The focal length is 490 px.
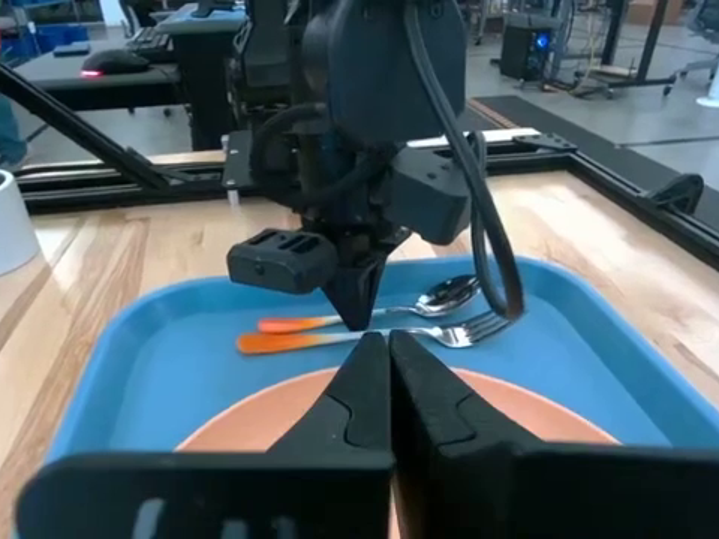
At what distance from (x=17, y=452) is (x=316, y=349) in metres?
0.184

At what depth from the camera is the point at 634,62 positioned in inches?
177.12

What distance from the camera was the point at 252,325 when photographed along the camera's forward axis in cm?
35.4

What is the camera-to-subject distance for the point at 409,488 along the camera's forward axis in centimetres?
8.1

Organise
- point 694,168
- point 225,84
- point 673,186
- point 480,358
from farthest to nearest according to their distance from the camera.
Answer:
point 694,168 → point 225,84 → point 673,186 → point 480,358

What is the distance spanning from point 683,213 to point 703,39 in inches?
218.49

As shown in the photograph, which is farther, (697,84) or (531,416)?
(697,84)

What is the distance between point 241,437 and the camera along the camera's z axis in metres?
0.256

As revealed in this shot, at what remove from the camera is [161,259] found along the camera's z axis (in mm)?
431

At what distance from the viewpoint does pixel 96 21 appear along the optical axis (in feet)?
14.373

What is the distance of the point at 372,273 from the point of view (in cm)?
30.9

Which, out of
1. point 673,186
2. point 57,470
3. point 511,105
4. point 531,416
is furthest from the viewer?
point 511,105

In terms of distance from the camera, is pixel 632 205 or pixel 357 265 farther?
pixel 632 205

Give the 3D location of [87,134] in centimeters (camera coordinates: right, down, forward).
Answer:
(-27.9, -13.9, 48.1)

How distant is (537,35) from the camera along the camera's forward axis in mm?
4416

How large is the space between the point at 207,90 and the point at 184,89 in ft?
0.144

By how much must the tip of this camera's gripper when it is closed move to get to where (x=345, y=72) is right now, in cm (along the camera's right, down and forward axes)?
(-1.0, -10.4, 10.0)

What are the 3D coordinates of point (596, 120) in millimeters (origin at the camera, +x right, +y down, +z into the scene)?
(1707, -1077, 3635)

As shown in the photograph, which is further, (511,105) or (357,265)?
(511,105)

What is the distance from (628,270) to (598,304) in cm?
10.3

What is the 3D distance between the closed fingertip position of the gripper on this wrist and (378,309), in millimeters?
260

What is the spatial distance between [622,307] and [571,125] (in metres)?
3.561

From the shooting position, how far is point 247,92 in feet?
1.648

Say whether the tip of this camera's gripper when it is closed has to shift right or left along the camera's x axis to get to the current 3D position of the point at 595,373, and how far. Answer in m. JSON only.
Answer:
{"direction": "right", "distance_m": 0.145}

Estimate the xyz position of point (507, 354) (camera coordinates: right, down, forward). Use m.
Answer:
(0.097, 0.056, 0.329)

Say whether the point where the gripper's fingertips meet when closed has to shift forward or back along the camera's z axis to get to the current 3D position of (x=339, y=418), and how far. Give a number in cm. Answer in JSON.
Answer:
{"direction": "back", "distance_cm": 4.4}

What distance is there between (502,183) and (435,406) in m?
0.539
